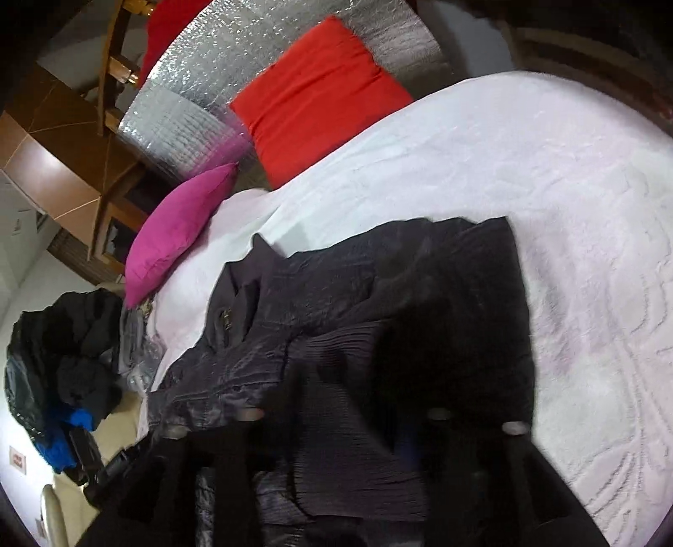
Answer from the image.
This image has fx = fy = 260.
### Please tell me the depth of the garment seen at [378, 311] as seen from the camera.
about 14.0 centimeters

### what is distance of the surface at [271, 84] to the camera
about 49.4 centimeters

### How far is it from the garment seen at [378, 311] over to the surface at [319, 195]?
about 28.2 centimeters

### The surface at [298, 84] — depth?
about 46.5 centimeters

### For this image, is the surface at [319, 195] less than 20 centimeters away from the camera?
no

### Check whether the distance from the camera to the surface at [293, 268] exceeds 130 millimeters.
yes

